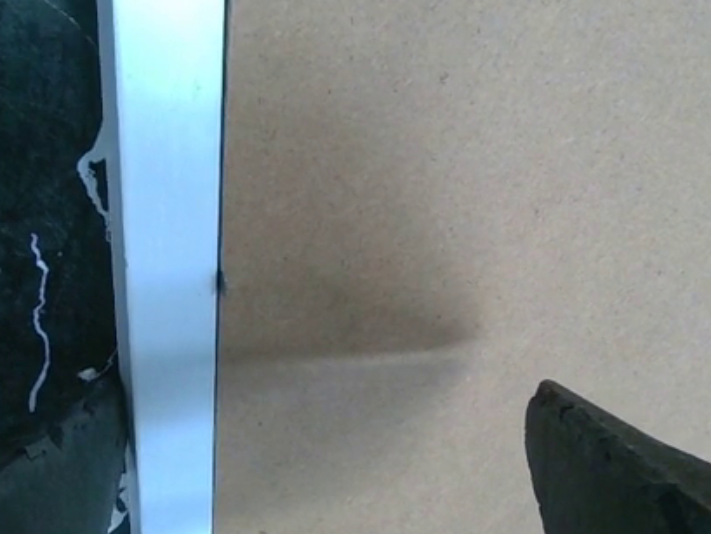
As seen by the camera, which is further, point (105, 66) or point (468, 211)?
point (468, 211)

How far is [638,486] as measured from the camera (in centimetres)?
9.3

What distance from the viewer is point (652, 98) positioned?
156mm

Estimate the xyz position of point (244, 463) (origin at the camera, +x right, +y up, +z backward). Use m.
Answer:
(-0.024, -0.043, -0.161)

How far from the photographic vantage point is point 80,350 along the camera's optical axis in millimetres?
138

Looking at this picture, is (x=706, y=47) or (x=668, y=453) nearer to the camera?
(x=668, y=453)

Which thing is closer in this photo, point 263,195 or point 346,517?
point 263,195

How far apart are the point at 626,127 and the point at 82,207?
4.26 inches

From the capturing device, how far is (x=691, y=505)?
8.3cm

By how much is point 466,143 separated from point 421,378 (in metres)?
0.06

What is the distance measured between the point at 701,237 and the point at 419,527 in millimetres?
104

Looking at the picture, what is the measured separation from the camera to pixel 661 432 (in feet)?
0.75

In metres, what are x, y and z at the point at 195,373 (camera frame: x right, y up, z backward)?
(-0.031, -0.020, -0.142)

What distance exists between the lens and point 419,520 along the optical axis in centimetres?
20.0

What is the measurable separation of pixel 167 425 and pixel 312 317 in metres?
0.04

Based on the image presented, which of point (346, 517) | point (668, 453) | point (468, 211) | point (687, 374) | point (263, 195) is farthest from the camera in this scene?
point (687, 374)

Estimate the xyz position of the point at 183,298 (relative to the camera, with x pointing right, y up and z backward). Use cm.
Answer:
(-3.1, -0.6, -13.2)

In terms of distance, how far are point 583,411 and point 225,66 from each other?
0.08 meters

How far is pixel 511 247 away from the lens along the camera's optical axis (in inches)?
6.34

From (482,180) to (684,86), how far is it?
0.159 ft

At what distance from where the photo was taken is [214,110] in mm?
118

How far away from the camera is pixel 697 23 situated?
0.494ft

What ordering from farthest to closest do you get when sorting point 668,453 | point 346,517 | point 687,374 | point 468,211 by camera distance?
point 687,374 → point 346,517 → point 468,211 → point 668,453
